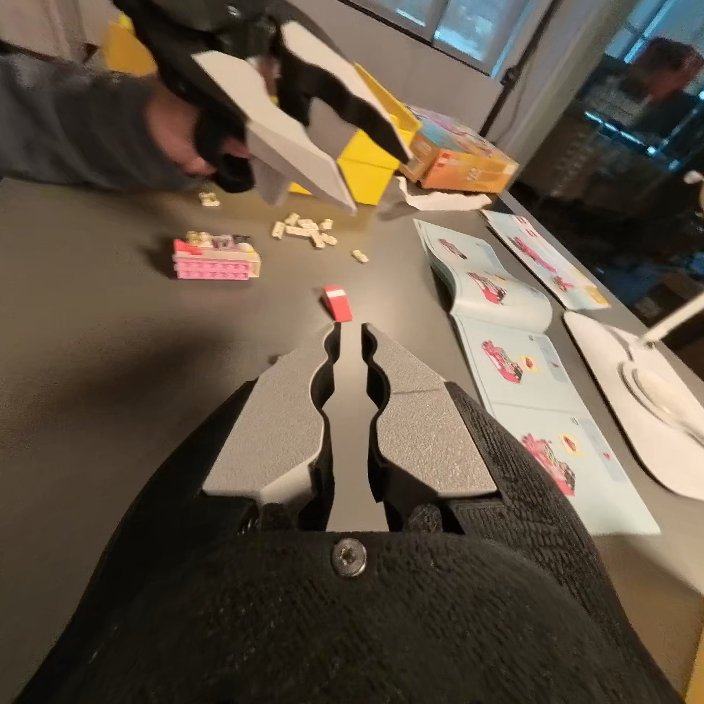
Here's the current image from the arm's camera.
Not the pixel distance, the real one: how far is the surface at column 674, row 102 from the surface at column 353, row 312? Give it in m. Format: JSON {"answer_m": 4.53}
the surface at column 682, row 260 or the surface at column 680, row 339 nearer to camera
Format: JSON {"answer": "surface at column 680, row 339"}
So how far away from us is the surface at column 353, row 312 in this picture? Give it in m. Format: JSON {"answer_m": 0.26}
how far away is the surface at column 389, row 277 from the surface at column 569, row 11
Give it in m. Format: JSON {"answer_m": 3.68}
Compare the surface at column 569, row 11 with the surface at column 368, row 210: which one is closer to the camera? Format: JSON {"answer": "surface at column 368, row 210"}
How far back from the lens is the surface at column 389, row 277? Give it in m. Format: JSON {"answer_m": 0.31}
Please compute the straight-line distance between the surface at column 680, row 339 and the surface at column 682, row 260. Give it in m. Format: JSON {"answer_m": 1.70}
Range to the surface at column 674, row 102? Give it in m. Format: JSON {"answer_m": 2.75}
